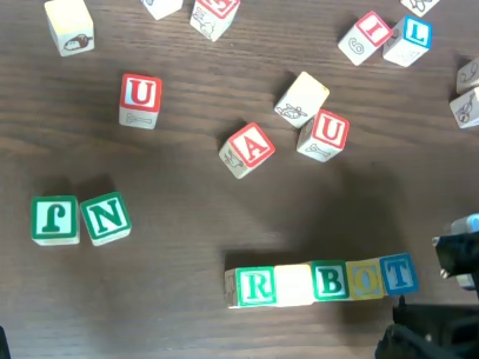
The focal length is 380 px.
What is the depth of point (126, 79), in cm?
29.3
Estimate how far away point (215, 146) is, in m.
0.330
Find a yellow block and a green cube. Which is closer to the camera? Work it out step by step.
Yellow block: at (364, 270), depth ≈ 29.6 cm
Green cube: at (54, 223), depth ≈ 26.1 cm
Comparison: 26.1 < 29.6
Closer to the camera: green cube
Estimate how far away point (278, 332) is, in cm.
30.6
